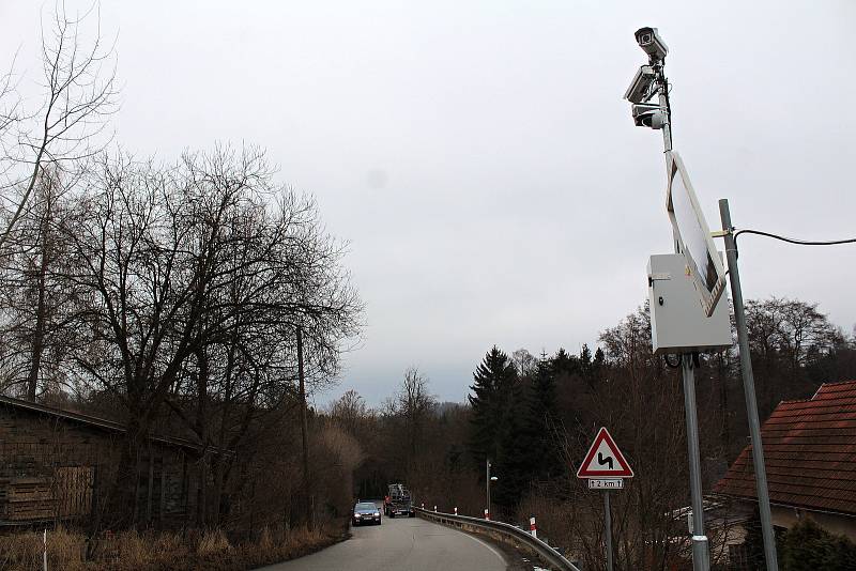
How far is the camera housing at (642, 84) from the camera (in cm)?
570.7
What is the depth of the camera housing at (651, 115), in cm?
567.6
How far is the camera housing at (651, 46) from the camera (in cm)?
543.0
